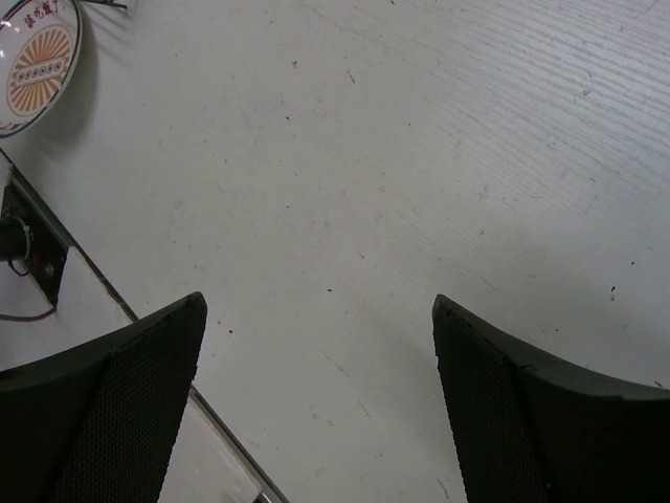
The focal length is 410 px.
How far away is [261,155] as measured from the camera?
359mm

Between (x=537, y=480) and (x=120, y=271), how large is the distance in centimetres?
52.6

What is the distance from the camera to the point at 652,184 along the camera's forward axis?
215mm

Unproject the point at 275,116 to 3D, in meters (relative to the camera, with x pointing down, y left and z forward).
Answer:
(-0.119, 0.050, 0.345)

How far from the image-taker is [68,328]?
587mm

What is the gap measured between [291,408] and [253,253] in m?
0.15

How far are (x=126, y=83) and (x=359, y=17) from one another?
0.979 feet

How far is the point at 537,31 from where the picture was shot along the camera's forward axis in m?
0.23

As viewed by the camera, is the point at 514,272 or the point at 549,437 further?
the point at 514,272

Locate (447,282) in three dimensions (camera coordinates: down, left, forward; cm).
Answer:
(1.7, -7.7, 28.2)

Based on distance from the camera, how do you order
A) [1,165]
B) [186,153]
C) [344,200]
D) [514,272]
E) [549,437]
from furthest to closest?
[1,165]
[186,153]
[344,200]
[514,272]
[549,437]

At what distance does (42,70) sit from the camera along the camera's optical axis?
536 millimetres

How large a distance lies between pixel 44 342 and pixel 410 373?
0.62 metres

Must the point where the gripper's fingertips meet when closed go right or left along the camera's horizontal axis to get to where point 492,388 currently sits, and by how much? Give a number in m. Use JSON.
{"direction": "right", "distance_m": 0.042}

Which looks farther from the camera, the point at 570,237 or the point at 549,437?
the point at 570,237

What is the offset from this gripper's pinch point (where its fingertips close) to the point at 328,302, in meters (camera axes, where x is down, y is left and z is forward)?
(0.020, 0.000, 0.189)

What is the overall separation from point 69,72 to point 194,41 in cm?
20.5

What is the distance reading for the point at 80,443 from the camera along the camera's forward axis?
0.08m

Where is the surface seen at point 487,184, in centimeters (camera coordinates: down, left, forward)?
(-4.6, -9.7, 26.0)

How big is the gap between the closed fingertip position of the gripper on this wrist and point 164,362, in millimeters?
56

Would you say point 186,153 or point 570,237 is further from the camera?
point 186,153

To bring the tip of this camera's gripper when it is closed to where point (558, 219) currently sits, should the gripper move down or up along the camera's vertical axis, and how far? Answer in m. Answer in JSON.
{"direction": "up", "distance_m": 0.039}

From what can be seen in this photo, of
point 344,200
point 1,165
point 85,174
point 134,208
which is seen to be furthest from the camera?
point 1,165

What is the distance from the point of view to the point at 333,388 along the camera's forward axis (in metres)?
0.35

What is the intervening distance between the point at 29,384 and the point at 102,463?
27 mm

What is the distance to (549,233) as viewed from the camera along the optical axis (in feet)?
0.80

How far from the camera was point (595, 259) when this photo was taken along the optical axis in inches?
9.16
